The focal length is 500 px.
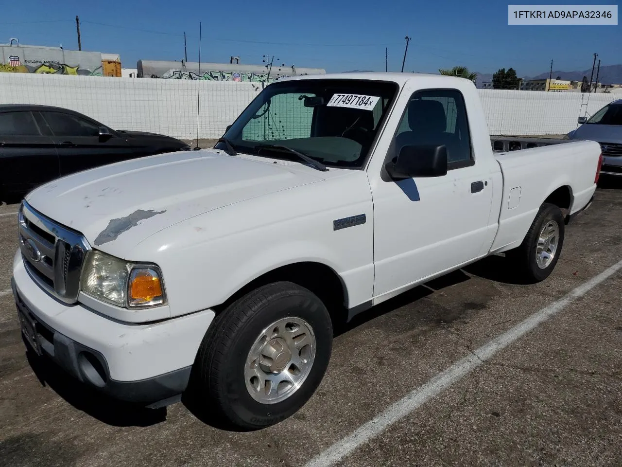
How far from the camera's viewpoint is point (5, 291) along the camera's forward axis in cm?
451

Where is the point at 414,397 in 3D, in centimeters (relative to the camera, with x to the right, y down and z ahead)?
(64, 101, 307)

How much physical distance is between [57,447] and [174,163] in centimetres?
179

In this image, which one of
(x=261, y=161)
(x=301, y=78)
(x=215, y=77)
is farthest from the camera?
(x=215, y=77)

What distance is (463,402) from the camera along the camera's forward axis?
3033mm

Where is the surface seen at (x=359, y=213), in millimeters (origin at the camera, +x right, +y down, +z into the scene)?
(287, -118, 2928)

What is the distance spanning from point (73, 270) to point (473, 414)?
2321 millimetres

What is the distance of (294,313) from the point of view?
265 cm

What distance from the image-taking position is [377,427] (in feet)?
9.16

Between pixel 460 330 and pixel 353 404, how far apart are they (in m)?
1.42

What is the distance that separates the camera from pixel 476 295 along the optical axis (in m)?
4.76

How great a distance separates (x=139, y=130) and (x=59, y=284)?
15.1m

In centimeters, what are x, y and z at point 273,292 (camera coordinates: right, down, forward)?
(-19, 30, 256)

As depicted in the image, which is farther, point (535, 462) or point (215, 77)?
point (215, 77)

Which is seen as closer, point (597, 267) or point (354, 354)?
point (354, 354)

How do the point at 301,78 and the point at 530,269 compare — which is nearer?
the point at 301,78

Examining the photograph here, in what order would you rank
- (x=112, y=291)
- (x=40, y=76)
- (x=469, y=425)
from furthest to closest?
(x=40, y=76) > (x=469, y=425) > (x=112, y=291)

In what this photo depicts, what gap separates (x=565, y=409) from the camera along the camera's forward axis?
9.77 feet

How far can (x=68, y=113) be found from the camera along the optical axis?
8023mm

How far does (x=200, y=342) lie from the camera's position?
239 cm

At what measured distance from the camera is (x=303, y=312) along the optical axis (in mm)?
2705

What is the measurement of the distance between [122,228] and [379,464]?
1.71 m

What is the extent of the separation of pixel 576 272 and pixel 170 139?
708 centimetres
